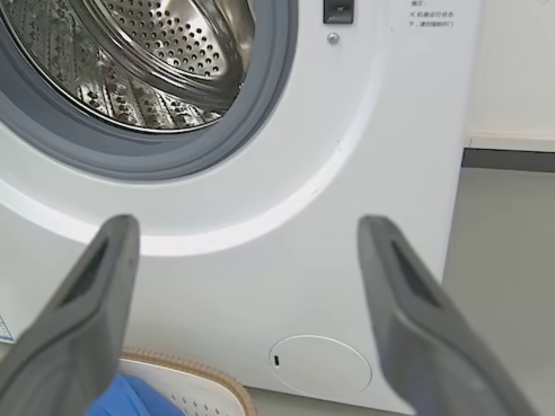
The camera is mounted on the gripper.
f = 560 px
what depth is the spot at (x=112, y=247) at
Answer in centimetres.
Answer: 10
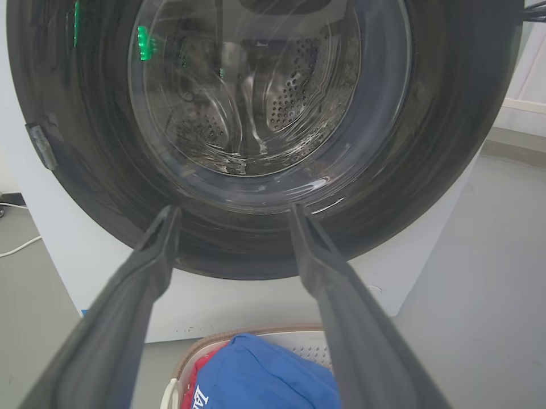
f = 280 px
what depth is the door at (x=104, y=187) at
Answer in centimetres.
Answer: 29
